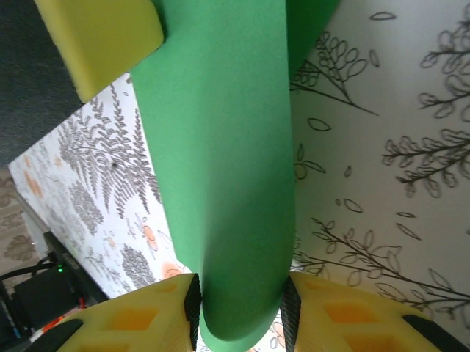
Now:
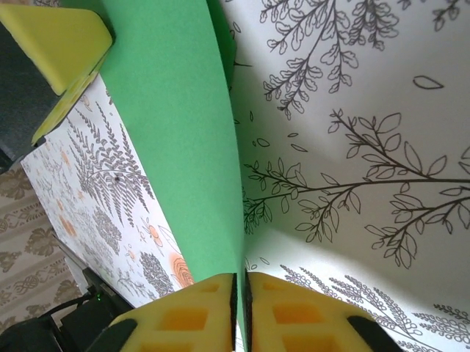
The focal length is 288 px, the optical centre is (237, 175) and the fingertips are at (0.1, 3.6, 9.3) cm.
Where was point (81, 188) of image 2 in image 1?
[61, 156]
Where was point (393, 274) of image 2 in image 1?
out of view
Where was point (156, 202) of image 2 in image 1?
[161, 207]
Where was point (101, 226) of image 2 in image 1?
[78, 201]
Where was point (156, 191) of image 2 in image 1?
[165, 196]
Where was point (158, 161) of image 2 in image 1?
[176, 169]
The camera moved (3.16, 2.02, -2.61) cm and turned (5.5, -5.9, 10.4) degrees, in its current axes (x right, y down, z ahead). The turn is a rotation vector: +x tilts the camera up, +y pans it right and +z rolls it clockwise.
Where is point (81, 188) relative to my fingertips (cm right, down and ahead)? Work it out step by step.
Match in image 1: (61, 156)
Lens distortion: small
Without the rotation = (61, 156) rotated by (-5.5, 5.9, -10.4) degrees = (101, 212)
Shift in y = 212 - 188 = 24 px
Pixels from centre = 212 - 175 = 37 px
Depth = (focal length × move down - pixels from centre × move ahead) / shift = (288 × 2.02 - 37 × (-2.61)) / 24 = (581.76 - (-96.57)) / 24 = 678.33 / 24 = 28.3 cm
Right of the camera = (x - centre x) × depth / focal length = (81 - 237) × 28.3 / 288 = -15.3 cm
Down from the camera = (y - centre y) × depth / focal length = (188 - 175) × 28.3 / 288 = 1.3 cm
Offset = (right, down, depth) - fingertips = (-15.3, 1.3, 28.3) - (0.1, 3.6, 9.3) = (-15.4, -2.3, 19.0) cm
Between the fingers? no
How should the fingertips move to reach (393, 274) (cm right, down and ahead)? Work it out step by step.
Match in image 1: out of view, so can't triangulate
Estimated depth ≈ 8.4 cm
Right of the camera = (x - centre x) × depth / focal length = (393 - 237) × 8.4 / 288 = 4.6 cm
Down from the camera = (y - centre y) × depth / focal length = (274 - 175) × 8.4 / 288 = 2.9 cm
Offset = (right, down, depth) - fingertips = (4.6, 2.9, 8.4) - (0.1, 3.6, 9.3) = (4.5, -0.7, -0.9) cm
Between the fingers? maybe
